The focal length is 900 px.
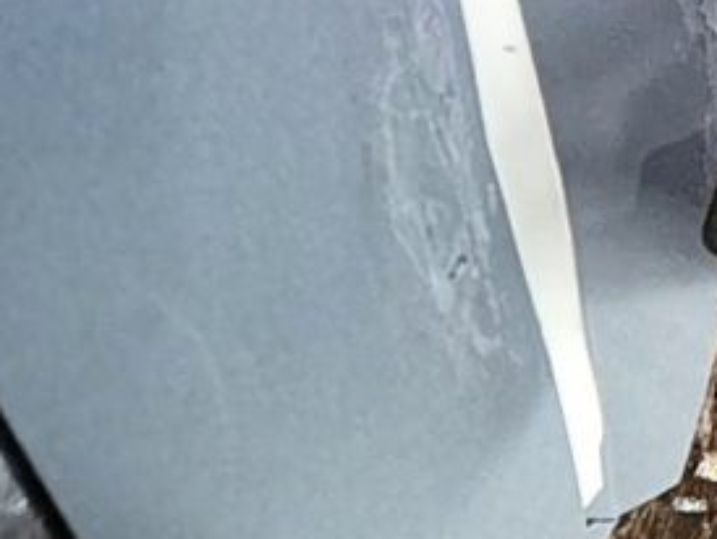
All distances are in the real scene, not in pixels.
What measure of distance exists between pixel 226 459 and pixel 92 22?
0.05 m

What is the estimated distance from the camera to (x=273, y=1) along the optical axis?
97 mm

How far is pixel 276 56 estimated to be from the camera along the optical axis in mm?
98

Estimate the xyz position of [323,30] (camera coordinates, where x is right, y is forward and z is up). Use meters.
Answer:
(-0.004, 0.103, 0.028)

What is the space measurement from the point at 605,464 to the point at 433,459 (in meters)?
0.07

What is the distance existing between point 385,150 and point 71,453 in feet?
0.18

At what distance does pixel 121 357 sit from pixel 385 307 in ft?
0.14

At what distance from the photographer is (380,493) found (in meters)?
0.12

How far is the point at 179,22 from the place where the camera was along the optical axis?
87 millimetres

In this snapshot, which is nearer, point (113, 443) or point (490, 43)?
point (113, 443)

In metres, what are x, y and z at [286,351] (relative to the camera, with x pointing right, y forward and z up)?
(-0.008, 0.104, -0.010)

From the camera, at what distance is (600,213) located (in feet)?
0.55

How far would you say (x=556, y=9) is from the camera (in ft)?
0.49

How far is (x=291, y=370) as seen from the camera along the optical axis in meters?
0.10

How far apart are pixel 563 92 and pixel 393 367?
6.3cm

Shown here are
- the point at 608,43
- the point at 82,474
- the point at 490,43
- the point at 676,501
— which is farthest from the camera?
the point at 676,501

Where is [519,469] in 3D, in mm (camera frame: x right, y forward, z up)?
(29, 153, -35)

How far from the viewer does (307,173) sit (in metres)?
0.10

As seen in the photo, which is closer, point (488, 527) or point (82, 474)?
point (82, 474)

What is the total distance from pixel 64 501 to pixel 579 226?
10.9 centimetres

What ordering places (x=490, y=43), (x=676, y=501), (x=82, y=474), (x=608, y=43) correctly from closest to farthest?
(x=82, y=474)
(x=490, y=43)
(x=608, y=43)
(x=676, y=501)

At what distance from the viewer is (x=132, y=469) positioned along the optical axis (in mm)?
88

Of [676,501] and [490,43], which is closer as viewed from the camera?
[490,43]
